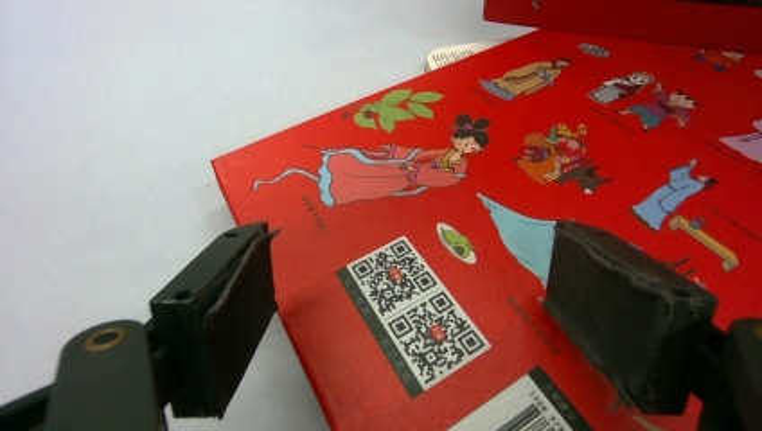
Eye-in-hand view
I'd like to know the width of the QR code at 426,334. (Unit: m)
~0.024 m.

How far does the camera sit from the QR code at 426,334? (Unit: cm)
~10.6 cm.

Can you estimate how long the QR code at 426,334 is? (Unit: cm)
~4.2 cm.

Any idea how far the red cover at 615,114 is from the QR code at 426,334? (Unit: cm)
~12.4 cm.

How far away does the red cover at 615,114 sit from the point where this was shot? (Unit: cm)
~15.9 cm.

